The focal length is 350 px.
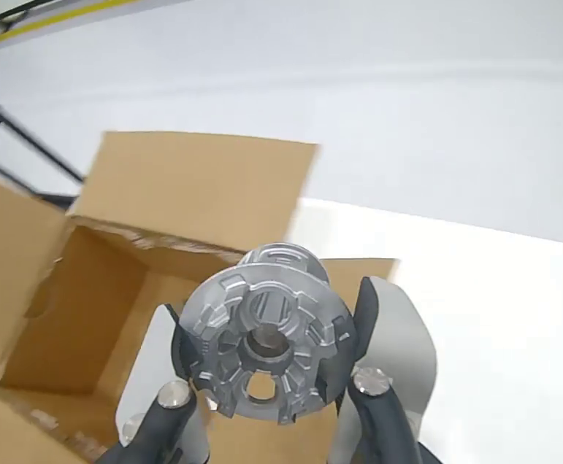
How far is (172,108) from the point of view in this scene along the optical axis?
179.8cm

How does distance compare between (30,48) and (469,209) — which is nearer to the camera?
(469,209)

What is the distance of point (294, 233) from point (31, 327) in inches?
14.07

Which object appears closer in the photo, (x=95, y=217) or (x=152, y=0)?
(x=95, y=217)

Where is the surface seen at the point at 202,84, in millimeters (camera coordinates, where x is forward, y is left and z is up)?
(1822, 394, 690)

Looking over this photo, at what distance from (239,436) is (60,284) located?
32.7 centimetres

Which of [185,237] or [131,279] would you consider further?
[131,279]

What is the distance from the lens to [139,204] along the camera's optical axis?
15.89 inches

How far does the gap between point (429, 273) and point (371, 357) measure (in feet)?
1.209

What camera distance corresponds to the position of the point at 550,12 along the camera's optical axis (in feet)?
4.495

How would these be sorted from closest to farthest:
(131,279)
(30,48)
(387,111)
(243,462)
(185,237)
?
(243,462) → (185,237) → (131,279) → (387,111) → (30,48)

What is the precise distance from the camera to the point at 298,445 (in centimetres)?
22.2

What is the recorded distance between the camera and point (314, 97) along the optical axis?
154.2 cm

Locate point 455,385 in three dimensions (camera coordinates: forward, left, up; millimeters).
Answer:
(357, -185, -167)

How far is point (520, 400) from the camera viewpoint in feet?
1.086

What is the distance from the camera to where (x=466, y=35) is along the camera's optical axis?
1451mm

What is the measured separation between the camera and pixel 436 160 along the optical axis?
121.9 cm

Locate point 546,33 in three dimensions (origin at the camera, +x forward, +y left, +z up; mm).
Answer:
(1329, -956, 718)

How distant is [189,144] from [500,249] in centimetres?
37.7

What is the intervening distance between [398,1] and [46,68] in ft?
7.229

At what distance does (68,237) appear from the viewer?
1.453 ft

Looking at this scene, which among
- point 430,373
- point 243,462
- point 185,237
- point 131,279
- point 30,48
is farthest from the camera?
point 30,48

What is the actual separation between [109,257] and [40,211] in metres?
0.103
